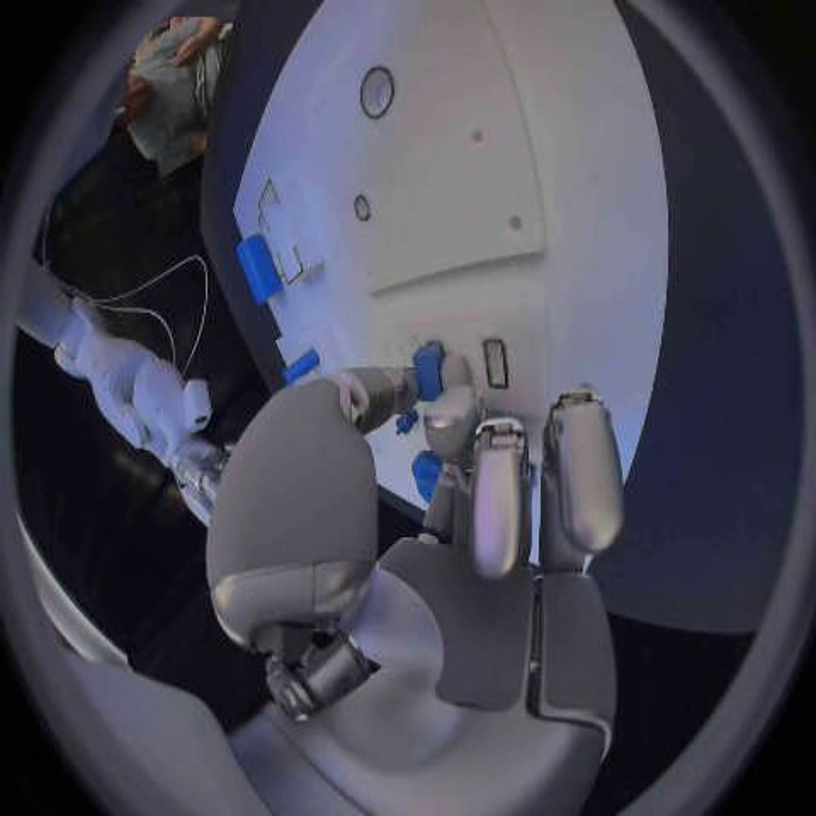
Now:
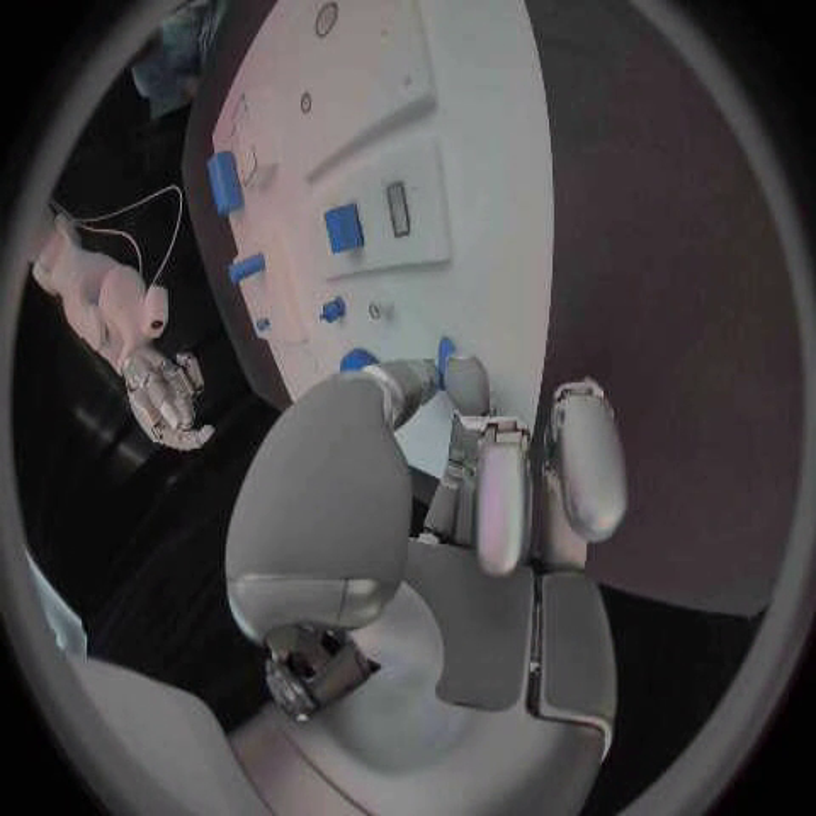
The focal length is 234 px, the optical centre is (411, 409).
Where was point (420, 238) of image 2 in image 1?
[517, 392]
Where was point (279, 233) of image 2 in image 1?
[335, 334]
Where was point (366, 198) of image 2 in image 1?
[455, 339]
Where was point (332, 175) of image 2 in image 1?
[404, 297]
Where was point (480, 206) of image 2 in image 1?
[581, 372]
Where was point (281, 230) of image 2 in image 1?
[337, 331]
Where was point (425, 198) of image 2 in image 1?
[528, 359]
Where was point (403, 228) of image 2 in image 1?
[500, 381]
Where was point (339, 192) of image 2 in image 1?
[418, 323]
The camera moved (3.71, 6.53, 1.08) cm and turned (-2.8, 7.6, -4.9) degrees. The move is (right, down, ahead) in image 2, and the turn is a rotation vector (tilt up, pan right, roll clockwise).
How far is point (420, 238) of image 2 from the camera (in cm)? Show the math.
Match in image 1: (517, 392)
Lens distortion: too large to triangulate
Estimated depth ≈ 11.3 cm
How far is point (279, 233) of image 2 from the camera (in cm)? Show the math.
Match in image 1: (335, 334)
Lens distortion: too large to triangulate
Estimated depth ≈ 18.2 cm
